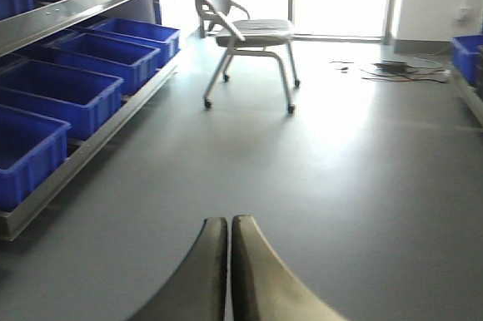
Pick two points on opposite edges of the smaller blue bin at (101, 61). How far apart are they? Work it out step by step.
Physical size: about 56.1 cm
Opposite edges: (51, 50), (154, 74)
Size in pixels = sqrt((154 - 51)^2 + (74 - 50)^2) = 106 px
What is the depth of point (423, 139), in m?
2.109
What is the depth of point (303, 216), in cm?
161.5
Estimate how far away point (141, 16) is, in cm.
286.4
